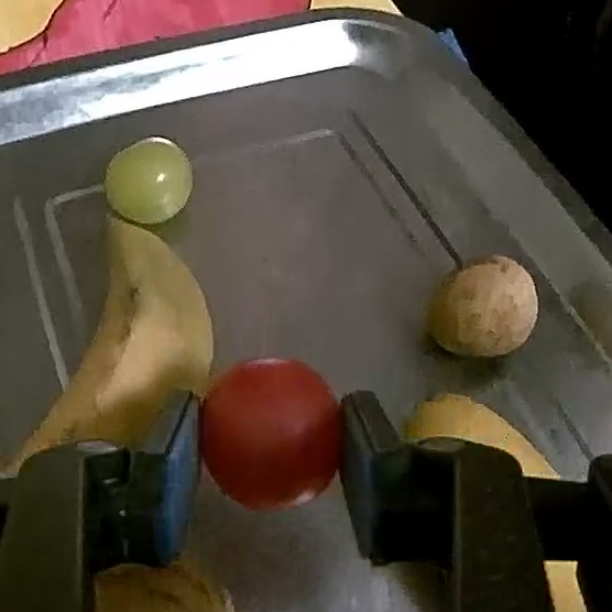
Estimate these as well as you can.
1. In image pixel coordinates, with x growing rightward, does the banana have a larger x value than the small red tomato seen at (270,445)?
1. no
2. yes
1. no
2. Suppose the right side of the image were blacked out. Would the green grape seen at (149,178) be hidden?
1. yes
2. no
2. no
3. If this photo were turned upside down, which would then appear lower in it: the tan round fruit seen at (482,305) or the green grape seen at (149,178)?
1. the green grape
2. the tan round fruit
1. the green grape
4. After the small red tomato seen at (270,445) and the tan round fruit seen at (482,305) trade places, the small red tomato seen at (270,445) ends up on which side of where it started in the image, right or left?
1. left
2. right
2. right
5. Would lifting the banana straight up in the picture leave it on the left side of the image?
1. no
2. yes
2. yes
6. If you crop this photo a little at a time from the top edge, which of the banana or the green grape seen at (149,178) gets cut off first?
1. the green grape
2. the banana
1. the green grape
